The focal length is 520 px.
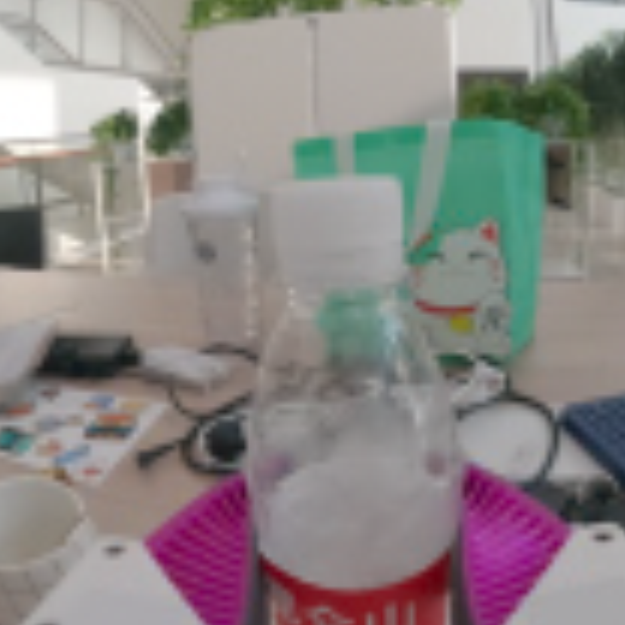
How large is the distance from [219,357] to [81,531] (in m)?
0.373

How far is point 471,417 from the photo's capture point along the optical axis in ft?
1.484

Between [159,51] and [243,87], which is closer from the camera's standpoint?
[243,87]

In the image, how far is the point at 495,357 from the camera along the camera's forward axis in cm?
51.1

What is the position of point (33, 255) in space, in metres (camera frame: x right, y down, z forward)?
(-0.970, -0.171, 1.622)

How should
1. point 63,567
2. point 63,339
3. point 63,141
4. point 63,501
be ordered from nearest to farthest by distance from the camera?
1. point 63,567
2. point 63,501
3. point 63,339
4. point 63,141

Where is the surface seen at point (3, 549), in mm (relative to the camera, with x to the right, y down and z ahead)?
(-183, 144, 242)

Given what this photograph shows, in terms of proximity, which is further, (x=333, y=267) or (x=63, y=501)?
(x=63, y=501)

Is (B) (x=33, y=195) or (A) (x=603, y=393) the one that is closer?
(A) (x=603, y=393)

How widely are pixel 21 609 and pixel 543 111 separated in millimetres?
2870

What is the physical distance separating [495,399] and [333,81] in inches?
99.28

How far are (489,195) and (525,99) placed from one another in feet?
7.779

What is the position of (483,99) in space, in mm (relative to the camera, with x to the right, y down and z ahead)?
(890, -1109, 2487)

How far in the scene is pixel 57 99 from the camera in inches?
176.76

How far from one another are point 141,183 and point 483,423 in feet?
11.439

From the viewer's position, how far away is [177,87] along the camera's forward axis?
5840 mm

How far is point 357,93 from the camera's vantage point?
2606 millimetres

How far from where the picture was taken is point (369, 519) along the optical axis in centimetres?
9.8

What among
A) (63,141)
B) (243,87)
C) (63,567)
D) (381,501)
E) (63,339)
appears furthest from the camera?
(63,141)

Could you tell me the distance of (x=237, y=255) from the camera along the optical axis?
57.7 cm

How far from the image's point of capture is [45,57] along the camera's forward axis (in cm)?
434.1

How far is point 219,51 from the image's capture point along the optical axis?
8.882 feet

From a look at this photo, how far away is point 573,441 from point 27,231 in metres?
1.806
